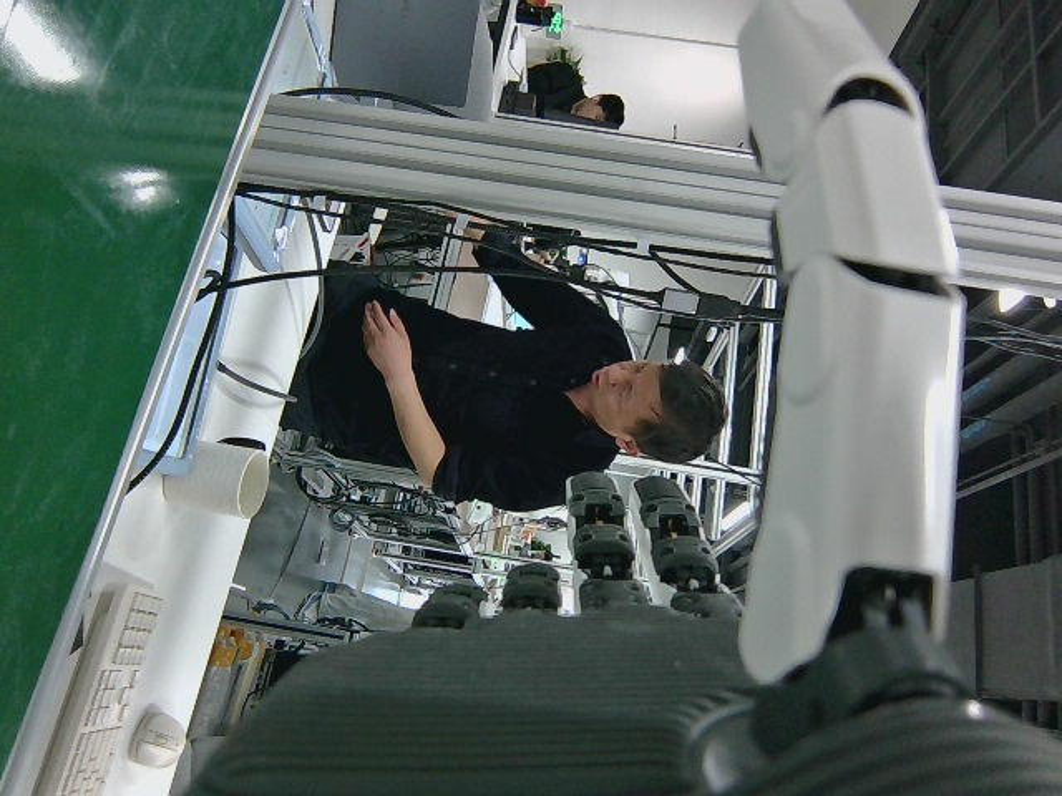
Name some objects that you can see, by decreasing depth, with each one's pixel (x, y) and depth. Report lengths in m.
1. gray monitor: [420, 50]; 1.179 m
2. white computer mouse: [158, 740]; 0.947 m
3. white paper roll: [223, 478]; 0.903 m
4. white keyboard: [83, 747]; 0.788 m

